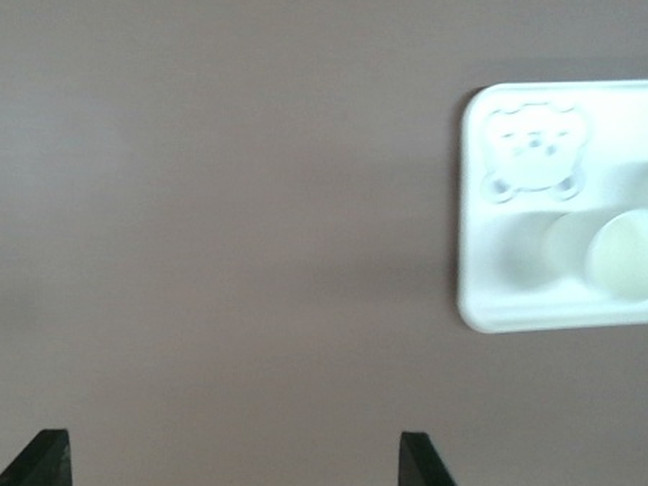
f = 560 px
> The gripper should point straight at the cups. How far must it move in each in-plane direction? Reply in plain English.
29.9 cm right and 3.3 cm up, roughly.
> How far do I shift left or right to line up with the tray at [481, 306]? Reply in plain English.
20.6 cm right, more or less.
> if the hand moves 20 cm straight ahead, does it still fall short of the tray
Yes
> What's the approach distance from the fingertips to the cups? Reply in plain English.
Close to 28.1 cm.
